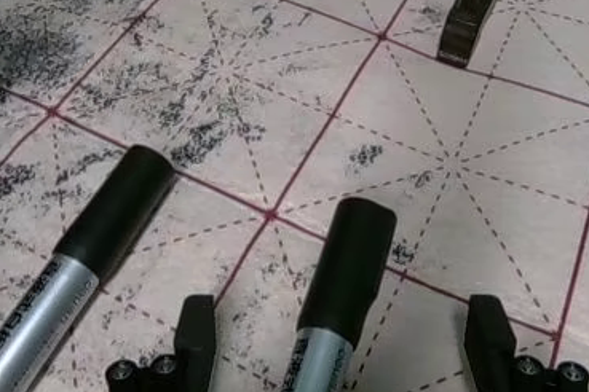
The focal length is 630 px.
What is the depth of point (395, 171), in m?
0.234
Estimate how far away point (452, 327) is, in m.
0.196
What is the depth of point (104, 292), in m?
0.204
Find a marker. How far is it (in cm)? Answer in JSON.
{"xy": [98, 243], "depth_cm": 19.9}
